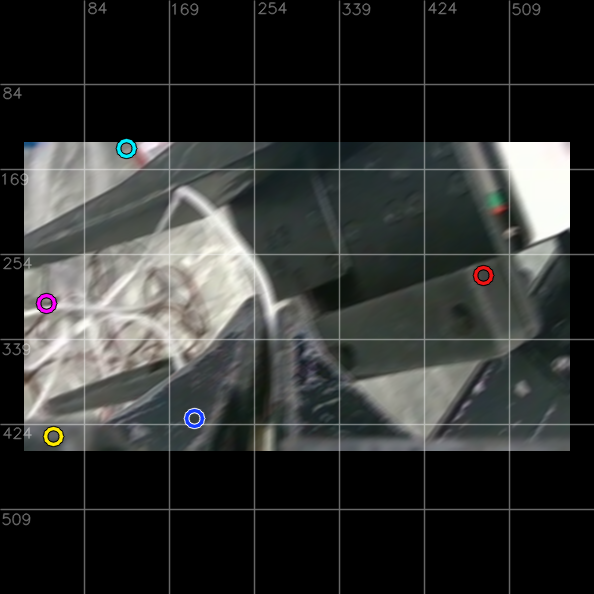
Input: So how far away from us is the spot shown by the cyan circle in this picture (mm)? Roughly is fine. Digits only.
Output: 502
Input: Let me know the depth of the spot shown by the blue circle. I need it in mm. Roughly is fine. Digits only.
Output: 82
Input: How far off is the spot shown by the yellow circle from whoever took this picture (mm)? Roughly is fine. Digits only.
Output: 35
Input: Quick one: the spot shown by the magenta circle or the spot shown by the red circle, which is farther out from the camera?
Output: spot shown by the magenta circle
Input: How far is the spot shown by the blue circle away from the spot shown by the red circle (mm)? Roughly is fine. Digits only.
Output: 89
